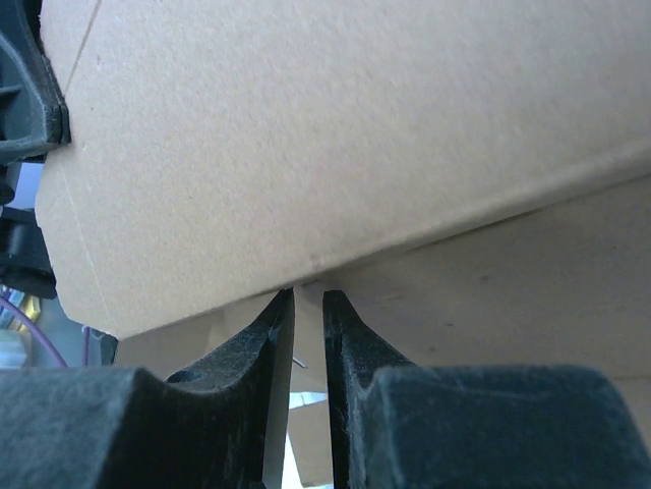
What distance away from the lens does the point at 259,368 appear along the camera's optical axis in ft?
0.262

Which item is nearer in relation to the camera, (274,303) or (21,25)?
(274,303)

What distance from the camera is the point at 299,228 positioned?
0.300ft

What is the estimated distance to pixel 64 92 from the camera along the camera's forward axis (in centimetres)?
14.4

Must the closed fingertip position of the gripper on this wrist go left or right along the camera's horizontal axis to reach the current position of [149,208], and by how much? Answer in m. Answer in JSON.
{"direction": "left", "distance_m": 0.047}

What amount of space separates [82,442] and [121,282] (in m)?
0.126

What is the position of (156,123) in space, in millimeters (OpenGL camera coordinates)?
(-47, 34, -110)

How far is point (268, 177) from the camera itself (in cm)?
9.2

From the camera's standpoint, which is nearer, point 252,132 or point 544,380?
point 544,380

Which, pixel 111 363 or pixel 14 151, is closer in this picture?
pixel 14 151

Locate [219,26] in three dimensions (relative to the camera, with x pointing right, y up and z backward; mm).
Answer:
(-24, 48, -88)

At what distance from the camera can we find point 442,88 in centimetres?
6.6

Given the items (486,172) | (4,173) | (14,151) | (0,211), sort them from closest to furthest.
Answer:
(486,172) → (14,151) → (4,173) → (0,211)

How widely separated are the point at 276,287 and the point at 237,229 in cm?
1.8

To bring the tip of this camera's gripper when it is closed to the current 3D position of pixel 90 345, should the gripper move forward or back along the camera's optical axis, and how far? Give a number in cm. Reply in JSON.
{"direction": "forward", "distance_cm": 40.5}

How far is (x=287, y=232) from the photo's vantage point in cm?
9.4

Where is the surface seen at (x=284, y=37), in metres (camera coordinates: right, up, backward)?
(-0.009, 0.042, -0.079)

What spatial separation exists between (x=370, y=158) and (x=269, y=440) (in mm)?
60

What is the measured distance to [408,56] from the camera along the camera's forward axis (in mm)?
67

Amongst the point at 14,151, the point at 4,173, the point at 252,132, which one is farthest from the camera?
the point at 4,173

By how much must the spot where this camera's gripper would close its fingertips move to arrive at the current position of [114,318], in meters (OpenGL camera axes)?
(-0.075, -0.010, -0.004)

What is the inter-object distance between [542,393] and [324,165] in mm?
60

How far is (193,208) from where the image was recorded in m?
0.109

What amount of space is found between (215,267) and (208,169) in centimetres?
2.7

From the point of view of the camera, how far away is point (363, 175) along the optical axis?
7.9cm

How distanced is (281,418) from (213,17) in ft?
0.316

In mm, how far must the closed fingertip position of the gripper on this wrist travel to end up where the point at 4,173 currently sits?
267
